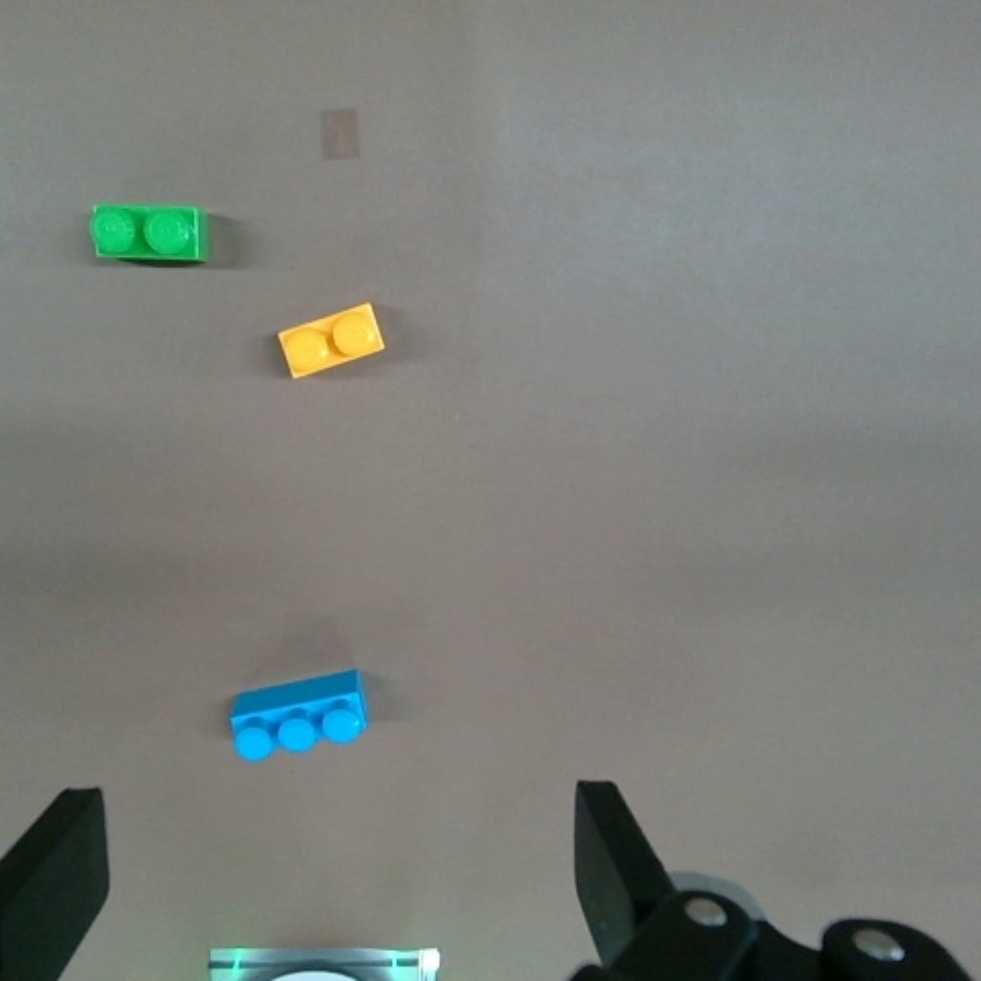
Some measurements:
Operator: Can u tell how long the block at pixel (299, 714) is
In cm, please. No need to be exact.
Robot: 9 cm
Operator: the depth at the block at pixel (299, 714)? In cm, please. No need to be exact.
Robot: 56 cm
